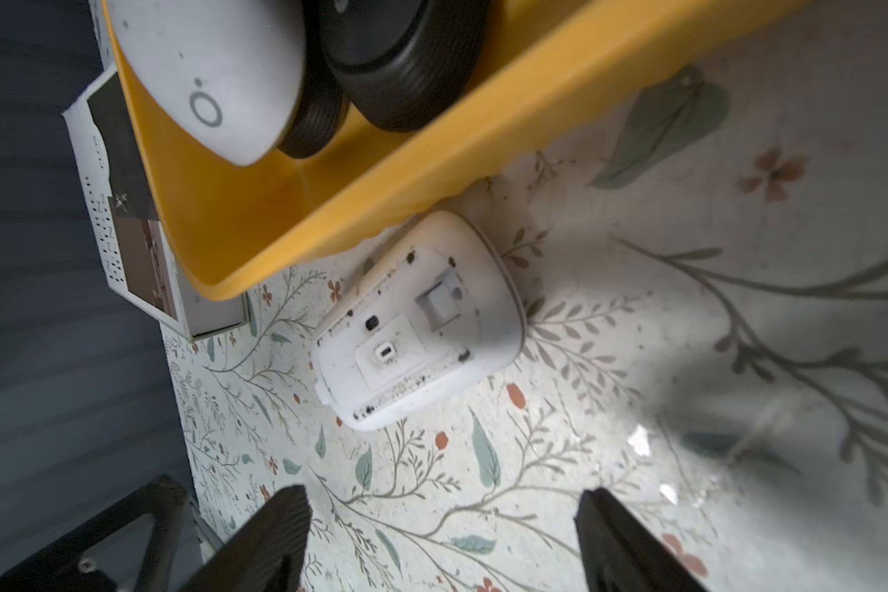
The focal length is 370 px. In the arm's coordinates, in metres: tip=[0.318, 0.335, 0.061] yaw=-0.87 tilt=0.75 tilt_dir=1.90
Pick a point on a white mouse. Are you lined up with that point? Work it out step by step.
White mouse: at (208, 35)
Going straight down, the gripper lands at: (543, 422)
Gap right in the image ≈ -0.082 m
Gap up in the image ≈ 0.117 m
Image right, in the arm's axes = (cos(yaw), sin(yaw)) = (cos(-0.87), sin(-0.87)) = (0.645, -0.764)
Image up, in the arm's axes = (-sin(yaw), cos(yaw)) = (0.764, 0.645)
Move = gap right · image right + gap up · image up = -0.082 · (0.645, -0.764) + 0.117 · (0.764, 0.645) = (0.036, 0.138) m
New position = tip + move = (0.318, 0.335) + (0.036, 0.138) = (0.354, 0.473) m
Distance to move = √(0.036² + 0.138²) = 0.143 m
Lined up (within 0.02 m)? 0.143 ≥ 0.02, so no
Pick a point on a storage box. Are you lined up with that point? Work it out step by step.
Storage box: at (145, 276)
Going straight down, the gripper lands at: (543, 422)
Gap right in the image ≈ -0.329 m
Gap up in the image ≈ 0.017 m
Image right, in the arm's axes = (cos(yaw), sin(yaw)) = (cos(-0.87), sin(-0.87)) = (0.645, -0.764)
Image up, in the arm's axes = (-sin(yaw), cos(yaw)) = (0.764, 0.645)
Move = gap right · image right + gap up · image up = -0.329 · (0.645, -0.764) + 0.017 · (0.764, 0.645) = (-0.199, 0.262) m
New position = tip + move = (0.318, 0.335) + (-0.199, 0.262) = (0.119, 0.597) m
Distance to move = √((-0.199)² + 0.262²) = 0.329 m
Lined up (within 0.02 m)? 0.329 ≥ 0.02, so no
